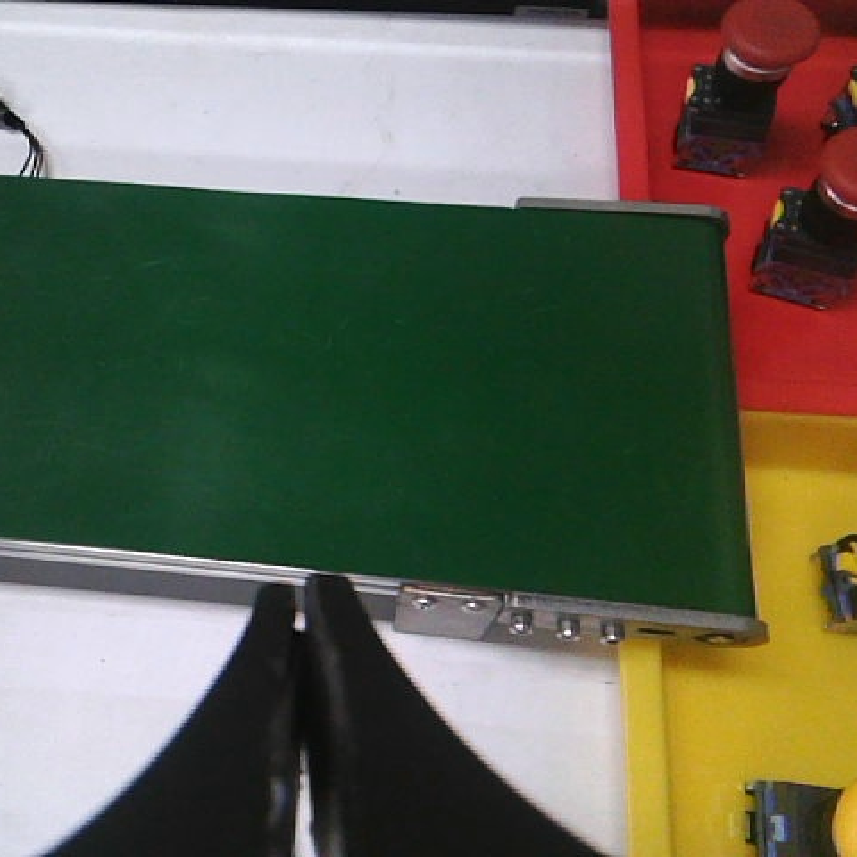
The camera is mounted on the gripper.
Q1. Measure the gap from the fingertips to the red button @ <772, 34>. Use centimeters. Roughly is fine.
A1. 36 cm.

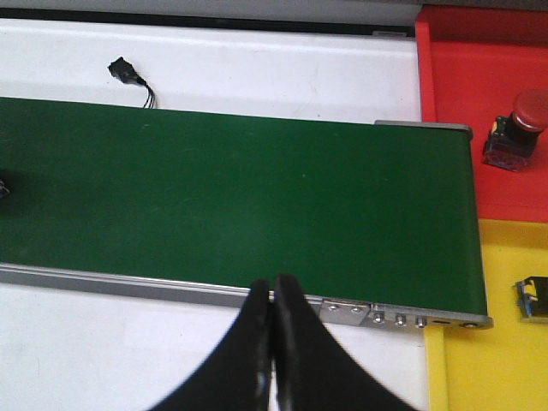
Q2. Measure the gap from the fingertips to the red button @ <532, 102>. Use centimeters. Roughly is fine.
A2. 33 cm.

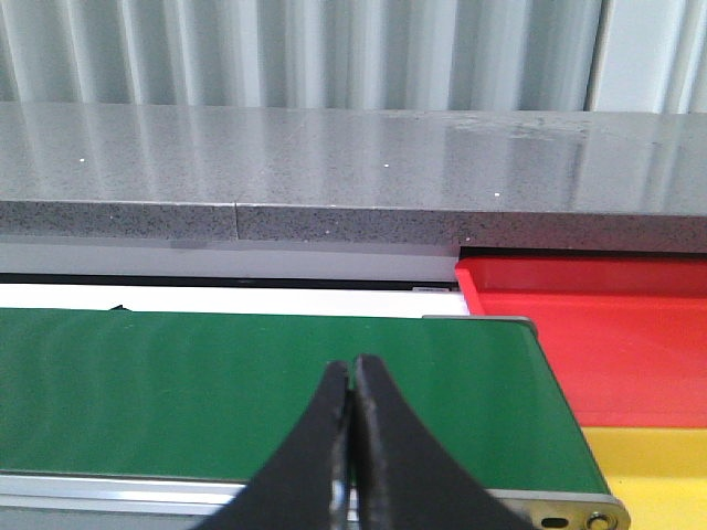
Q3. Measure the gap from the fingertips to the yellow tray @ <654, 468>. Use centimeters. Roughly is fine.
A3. 30 cm.

